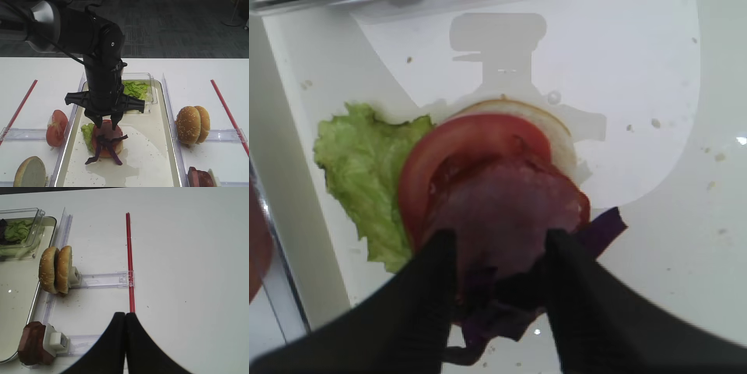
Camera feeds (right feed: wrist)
TCP to the tomato slice at pixel [436, 156] along tool axis	1.2 inches
Wrist camera up/down from the tool axis toward the tomato slice at pixel [436, 156]	up
tool-frame planar end effector move to the meat patty at pixel [514, 206]	right 0.2 inches; up 0.3 inches
the tomato slice at pixel [436, 156] left-right offset from the fingertips	left 0.9 inches
jaw tips to the meat patty at pixel [514, 206] forward along the tool axis	0.8 inches
